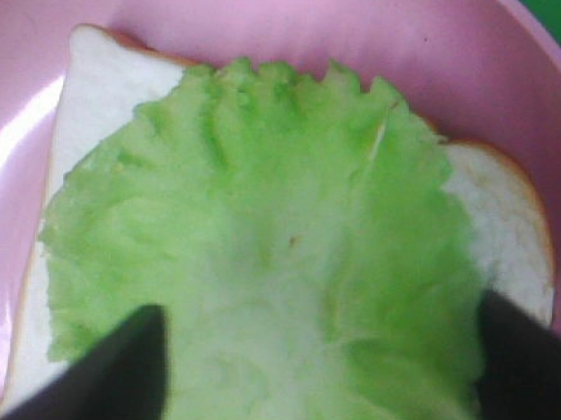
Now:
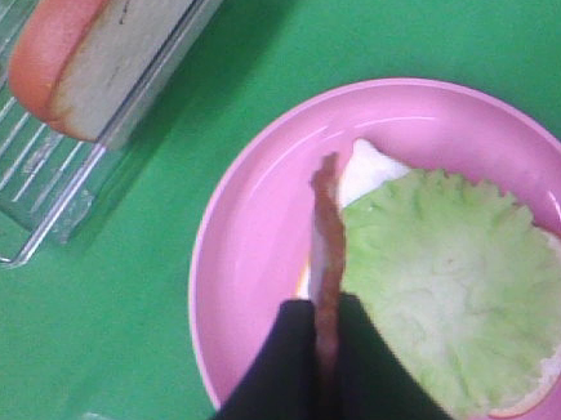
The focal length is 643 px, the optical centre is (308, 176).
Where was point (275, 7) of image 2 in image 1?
out of view
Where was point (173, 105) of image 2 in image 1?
out of view
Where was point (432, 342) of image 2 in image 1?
[286, 394]
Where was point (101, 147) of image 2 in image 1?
out of view
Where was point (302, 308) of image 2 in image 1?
on the gripper
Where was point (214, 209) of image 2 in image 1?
out of view
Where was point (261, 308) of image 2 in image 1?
out of view
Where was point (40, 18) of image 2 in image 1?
out of view
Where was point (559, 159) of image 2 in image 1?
out of view
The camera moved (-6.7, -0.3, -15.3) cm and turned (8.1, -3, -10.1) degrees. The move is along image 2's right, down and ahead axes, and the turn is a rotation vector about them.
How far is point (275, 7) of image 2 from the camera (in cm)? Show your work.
Same point in image 1: out of view, so can't triangulate
Depth ~ 34.2 cm
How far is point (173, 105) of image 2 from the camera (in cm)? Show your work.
Same point in image 1: out of view, so can't triangulate
Depth ~ 34.0 cm
